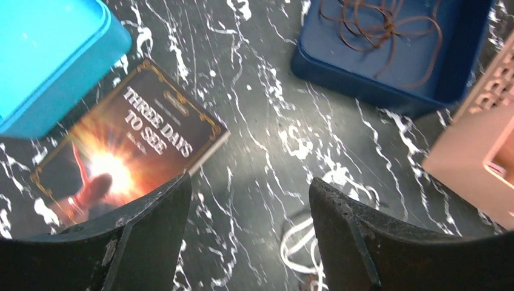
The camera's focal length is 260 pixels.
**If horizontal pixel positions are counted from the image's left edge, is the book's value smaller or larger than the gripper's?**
Smaller.

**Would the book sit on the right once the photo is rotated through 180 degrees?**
Yes.

